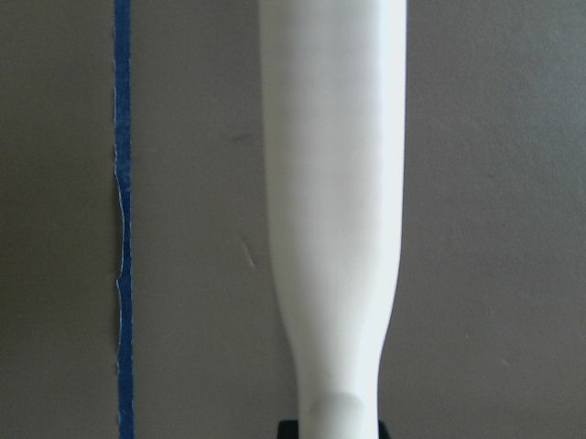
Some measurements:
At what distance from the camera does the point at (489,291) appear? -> About 24 cm.
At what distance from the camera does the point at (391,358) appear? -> About 25 cm.
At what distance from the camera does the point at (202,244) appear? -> About 25 cm.
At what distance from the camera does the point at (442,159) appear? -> About 23 cm.
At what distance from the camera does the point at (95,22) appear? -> About 25 cm.
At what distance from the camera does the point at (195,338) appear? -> About 26 cm.
